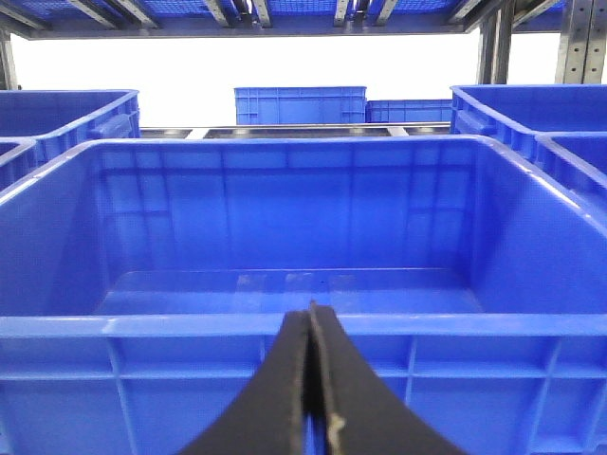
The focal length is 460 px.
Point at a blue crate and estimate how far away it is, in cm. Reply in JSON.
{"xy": [270, 104], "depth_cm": 145.4}
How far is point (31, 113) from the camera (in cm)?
79.4
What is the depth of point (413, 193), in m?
0.51
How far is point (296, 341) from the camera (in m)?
0.10
